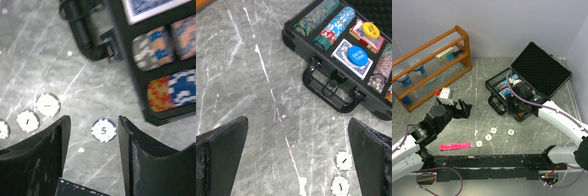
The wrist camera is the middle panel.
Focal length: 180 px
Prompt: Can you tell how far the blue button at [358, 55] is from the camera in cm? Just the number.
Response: 38.8

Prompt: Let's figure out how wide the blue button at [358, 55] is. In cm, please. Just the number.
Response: 5.0

